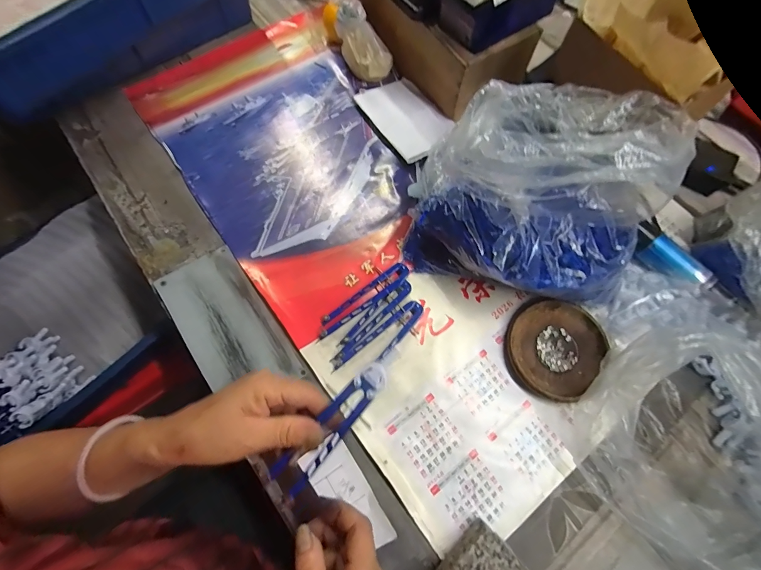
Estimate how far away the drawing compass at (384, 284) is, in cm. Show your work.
Edges: (319, 335), (408, 268)
Real span ≈ 13.3 cm
Span in pixels = √((408 − 319)² + (335 − 268)²) = 111 px
Focal length ≈ 350 px
Distance from the camera = focal length × real span ÷ span in pixels = 350 × 13.3 ÷ 111 = 41.9 cm
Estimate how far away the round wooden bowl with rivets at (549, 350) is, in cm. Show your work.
Edges: (503, 348), (608, 348)
Real span ≈ 12.2 cm
Span in pixels = 608 − 503 = 105 px
Distance from the camera = focal length × real span ÷ span in pixels = 350 × 12.2 ÷ 105 = 40.7 cm
